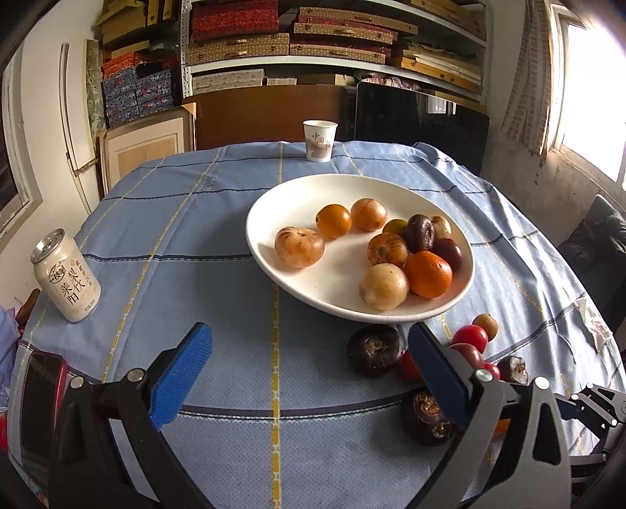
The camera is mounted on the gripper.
The camera's distance to the spot at pixel <388, 368> comes out to 15 centimeters.
The z-distance from the camera to the spot at pixel <227, 406> is 14 centimeters.
Seen from the camera, of the spot at pixel <266, 401> and the spot at pixel <334, 198> the further one is the spot at pixel <334, 198>.
Seen from the camera, the spot at pixel <203, 330> lies at a depth of 10 centimeters.
The distance of the spot at pixel <334, 198> from the spot at pixel <227, 406> is about 29 centimeters.
Between the spot at pixel <373, 255> and the spot at pixel <265, 396>, the more distant from the lens is the spot at pixel <373, 255>.
The distance of the spot at pixel <203, 330> from the spot at pixel <265, 396> is about 8 centimeters.
